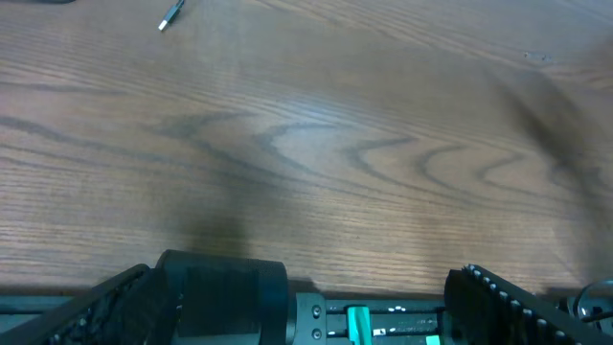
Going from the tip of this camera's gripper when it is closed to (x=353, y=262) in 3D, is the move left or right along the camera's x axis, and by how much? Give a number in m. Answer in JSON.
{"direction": "right", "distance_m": 0.050}

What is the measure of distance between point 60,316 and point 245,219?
0.871 feet

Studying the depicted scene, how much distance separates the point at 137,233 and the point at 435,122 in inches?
15.87

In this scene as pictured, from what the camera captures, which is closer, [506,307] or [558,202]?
[506,307]

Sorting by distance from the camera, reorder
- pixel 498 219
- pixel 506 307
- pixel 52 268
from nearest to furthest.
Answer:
pixel 506 307 → pixel 52 268 → pixel 498 219

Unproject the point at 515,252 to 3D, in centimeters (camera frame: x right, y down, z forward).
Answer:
(27.2, 10.4, 40.5)

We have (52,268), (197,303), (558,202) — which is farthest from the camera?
(558,202)

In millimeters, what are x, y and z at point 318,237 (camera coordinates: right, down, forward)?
(11, 70, 341)

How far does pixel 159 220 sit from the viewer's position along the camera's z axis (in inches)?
11.95

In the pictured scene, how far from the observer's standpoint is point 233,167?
13.57 inches

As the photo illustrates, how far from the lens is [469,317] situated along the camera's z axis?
90 mm

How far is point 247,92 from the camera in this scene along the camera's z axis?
0.39m

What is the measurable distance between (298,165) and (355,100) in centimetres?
13.3

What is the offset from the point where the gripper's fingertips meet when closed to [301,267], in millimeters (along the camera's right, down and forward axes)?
(-7, 65, 229)

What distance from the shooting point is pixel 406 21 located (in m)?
0.52

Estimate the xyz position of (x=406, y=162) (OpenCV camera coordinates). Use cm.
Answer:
(12.9, -1.4, 41.1)

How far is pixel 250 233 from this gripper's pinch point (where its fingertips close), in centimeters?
23.7

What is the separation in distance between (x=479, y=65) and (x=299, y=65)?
32.6cm

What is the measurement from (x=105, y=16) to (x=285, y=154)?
0.903 feet

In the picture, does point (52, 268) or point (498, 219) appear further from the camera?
point (498, 219)

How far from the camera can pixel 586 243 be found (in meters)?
0.44

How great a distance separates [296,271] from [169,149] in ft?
0.61

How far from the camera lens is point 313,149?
38.0cm

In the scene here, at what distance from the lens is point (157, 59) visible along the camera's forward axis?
0.37 m

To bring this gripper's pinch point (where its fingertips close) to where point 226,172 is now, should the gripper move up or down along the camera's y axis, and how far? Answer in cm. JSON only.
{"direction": "up", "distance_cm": 3.4}

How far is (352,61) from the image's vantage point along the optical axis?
17.82 inches

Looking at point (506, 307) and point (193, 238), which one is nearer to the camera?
point (506, 307)
